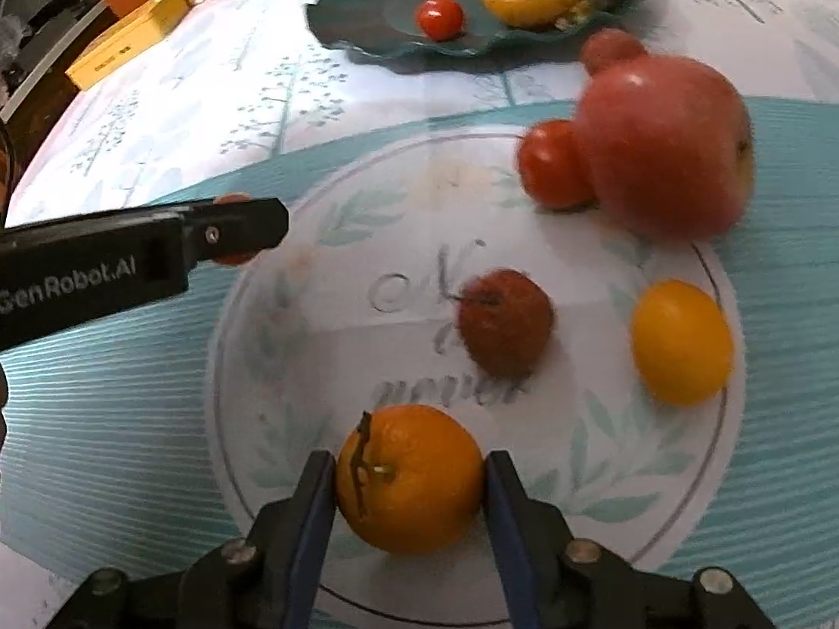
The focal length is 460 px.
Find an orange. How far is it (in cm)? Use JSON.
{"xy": [413, 489], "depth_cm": 9.9}
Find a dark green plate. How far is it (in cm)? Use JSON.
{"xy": [362, 11], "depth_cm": 26.8}
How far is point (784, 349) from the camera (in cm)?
11.8
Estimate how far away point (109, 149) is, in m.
0.323
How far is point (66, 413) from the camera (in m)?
0.202
